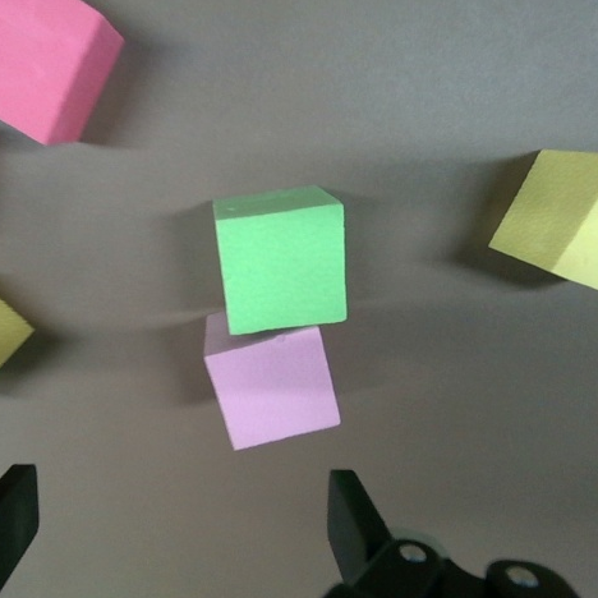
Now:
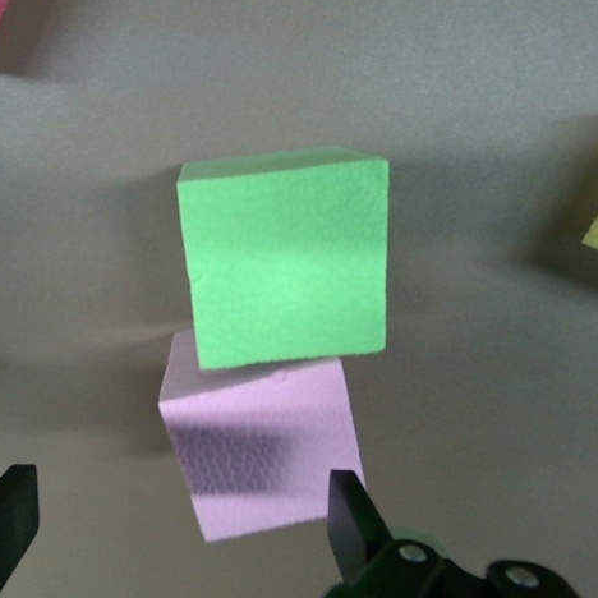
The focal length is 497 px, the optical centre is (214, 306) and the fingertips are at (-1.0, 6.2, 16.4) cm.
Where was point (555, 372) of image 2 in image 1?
[477, 337]
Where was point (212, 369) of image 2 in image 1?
[237, 335]
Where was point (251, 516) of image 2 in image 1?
[264, 432]
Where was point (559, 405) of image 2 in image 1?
[481, 361]
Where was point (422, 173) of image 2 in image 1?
[375, 201]
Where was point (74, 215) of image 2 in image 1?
[138, 235]
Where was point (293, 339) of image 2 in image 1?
[288, 314]
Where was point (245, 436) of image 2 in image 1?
[260, 377]
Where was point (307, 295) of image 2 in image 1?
[296, 287]
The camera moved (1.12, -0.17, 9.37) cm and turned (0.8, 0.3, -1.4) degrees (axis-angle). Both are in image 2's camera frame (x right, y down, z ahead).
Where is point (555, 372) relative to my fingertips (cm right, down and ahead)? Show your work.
In image 1: (477, 337)
Lens distortion: small
Without the rotation = (477, 337) rotated by (-0.8, -0.3, 1.4) degrees = (473, 350)
Shift in x = 473 − 555 = -82 px
Pixels from centre = 473 − 214 = 259 px
Depth = (focal length × move right − pixels from centre × move ahead) / shift = (497 × 1.12 − 259 × 9.37) / (-82) = (556.64 − 2426.83) / (-82) = -1870.19 / (-82) = 22.8 cm
Right of the camera ≈ 15.8 cm
Down from the camera ≈ 3.0 cm
Offset = (right, down, depth) − fingertips = (15.8, 3.0, 22.8) − (-1.0, 6.2, 16.4) = (16.8, -3.2, 6.4) cm
Between the fingers? no
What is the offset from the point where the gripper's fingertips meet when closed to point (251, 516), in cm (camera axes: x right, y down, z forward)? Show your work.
In image 1: (264, 432)
Lens distortion: small
Without the rotation = (264, 432) rotated by (-0.8, -0.3, 1.4) degrees = (258, 441)
Shift in y = 441 − 516 = -75 px
Pixels from centre = 441 − 306 = 135 px
Depth = (focal length × move down − pixels from centre × move ahead) / shift = (497 × (-0.17) − 135 × 9.37) / (-75) = (-84.49 − 1264.95) / (-75) = -1349.44 / (-75) = 18.0 cm
Right of the camera = (x − centre x) × depth / focal length = (251 − 214) × 18.0 / 497 = 1.3 cm
Down from the camera = (y − centre y) × depth / focal length = (516 − 306) × 18.0 / 497 = 7.6 cm
Offset = (right, down, depth) − fingertips = (1.3, 7.6, 18.0) − (-1.0, 6.2, 16.4) = (2.3, 1.4, 1.6) cm
Between the fingers? maybe
